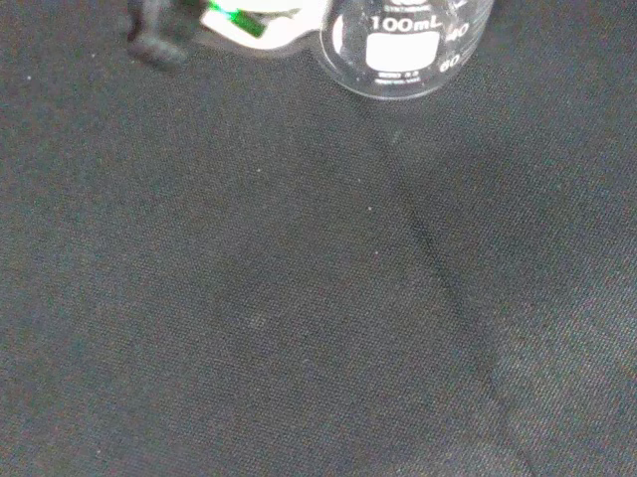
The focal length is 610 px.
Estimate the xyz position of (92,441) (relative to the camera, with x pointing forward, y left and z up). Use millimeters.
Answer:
(158, 59, -52)

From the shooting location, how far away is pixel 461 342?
0.159 metres

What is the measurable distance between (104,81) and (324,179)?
2.93 inches

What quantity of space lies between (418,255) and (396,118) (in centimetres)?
4.1

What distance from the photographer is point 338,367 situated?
159 millimetres

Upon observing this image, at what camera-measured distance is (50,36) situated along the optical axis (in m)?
0.192

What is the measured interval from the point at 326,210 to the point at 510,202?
0.050 metres

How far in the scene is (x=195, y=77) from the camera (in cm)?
18.4

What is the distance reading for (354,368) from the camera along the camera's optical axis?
15.9cm

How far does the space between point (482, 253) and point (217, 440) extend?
8.5 cm

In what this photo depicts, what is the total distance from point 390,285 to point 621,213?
0.065 meters

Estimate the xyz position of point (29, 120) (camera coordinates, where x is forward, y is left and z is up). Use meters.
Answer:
(0.183, 0.087, 0.036)

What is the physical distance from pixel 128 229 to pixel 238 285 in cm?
3.6

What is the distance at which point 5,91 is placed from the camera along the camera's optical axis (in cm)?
18.6

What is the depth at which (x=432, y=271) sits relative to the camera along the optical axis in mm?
164

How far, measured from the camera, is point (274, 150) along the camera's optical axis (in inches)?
6.93

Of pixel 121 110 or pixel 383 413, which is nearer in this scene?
pixel 383 413

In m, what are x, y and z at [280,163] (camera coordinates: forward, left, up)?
(0.175, 0.012, 0.022)

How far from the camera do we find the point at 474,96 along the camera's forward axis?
0.579ft

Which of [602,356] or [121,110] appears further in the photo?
[121,110]
